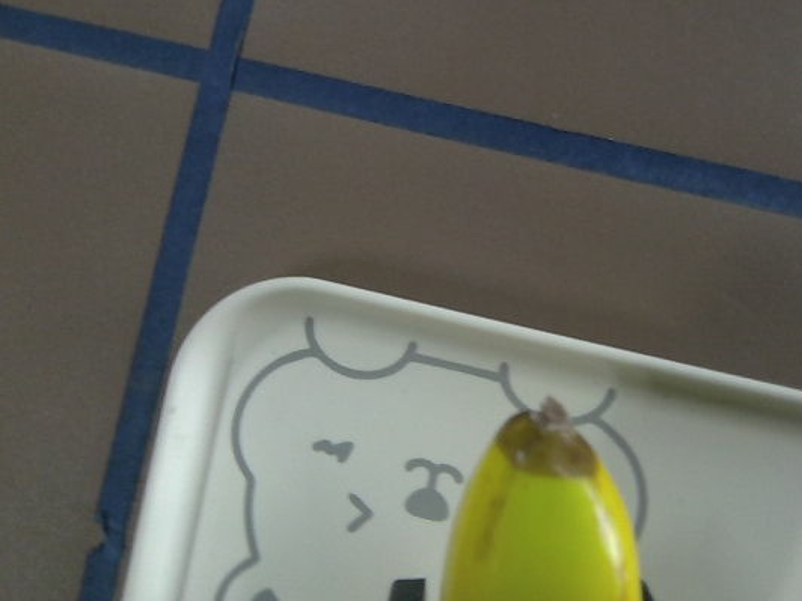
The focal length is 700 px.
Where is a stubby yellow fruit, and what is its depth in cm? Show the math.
Location: (541, 532)
Endpoints: (463, 500), (621, 500)
Span in pixels = 621 - 463 = 158 px
Physical span ≈ 3.0 cm
Distance = focal length * physical span / span in pixels = 700 * 3.0 / 158 = 13.3 cm
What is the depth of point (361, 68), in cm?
19.9
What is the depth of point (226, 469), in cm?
19.3
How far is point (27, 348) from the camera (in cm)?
20.1
